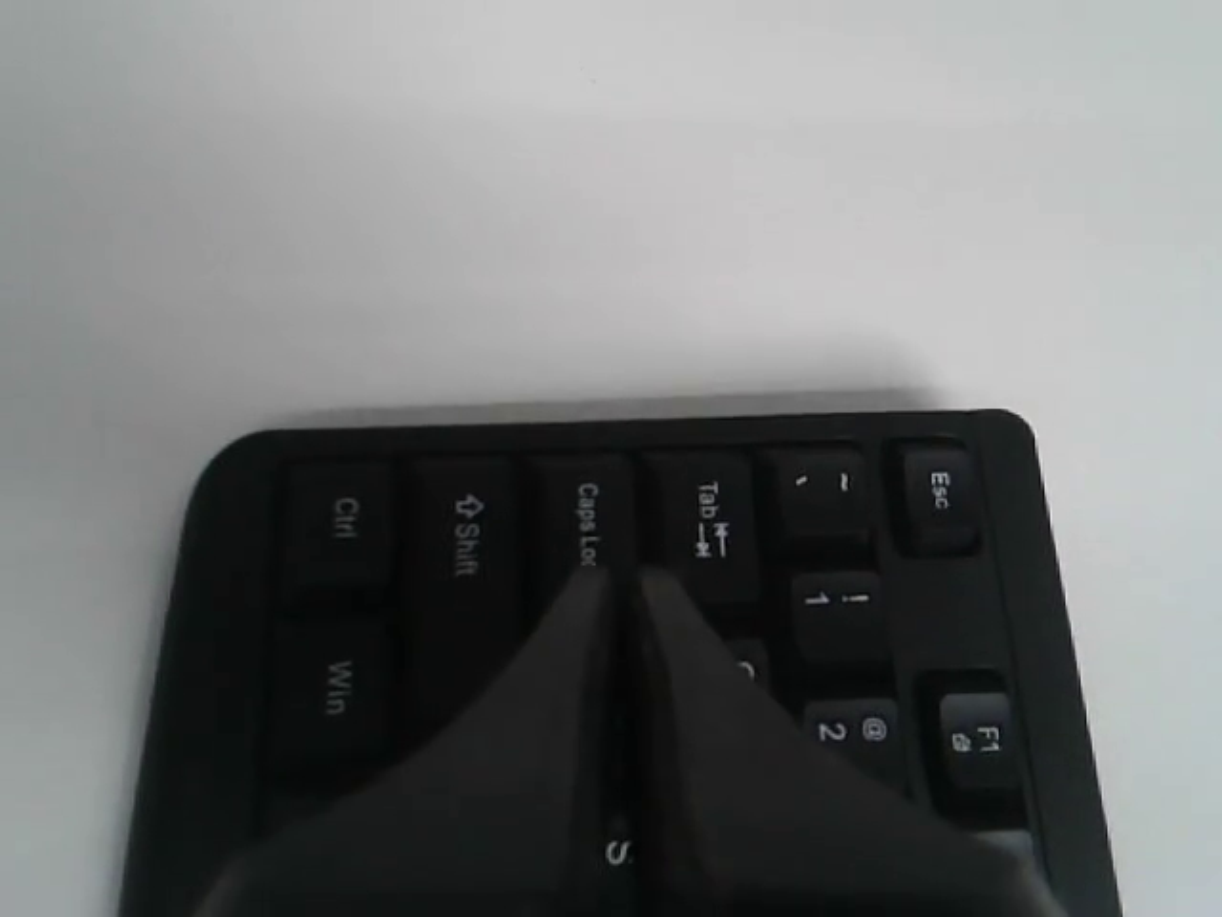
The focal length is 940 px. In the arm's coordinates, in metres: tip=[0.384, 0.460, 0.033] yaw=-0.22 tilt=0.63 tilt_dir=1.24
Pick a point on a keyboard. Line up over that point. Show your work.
Keyboard: at (867, 554)
Spot straight below the gripper: (594, 682)
Offset right in the picture ≈ 0.042 m
Offset up in the picture ≈ 0.021 m
Picture right, in the arm's axes = (cos(yaw), sin(yaw)) = (cos(-0.22), sin(-0.22)) = (0.976, -0.218)
Picture up, in the arm's axes = (-sin(yaw), cos(yaw)) = (0.218, 0.976)
Move = offset right × picture right + offset up × picture up = 0.042 × (0.976, -0.218) + 0.021 × (0.218, 0.976) = (0.046, 0.011) m
New position = tip + move = (0.384, 0.460) + (0.046, 0.011) = (0.430, 0.471) m
Length of the move = √(0.046² + 0.011²) = 0.047 m
Lined up before the move (within 0.02 m)? 0.047 ≥ 0.02, so no
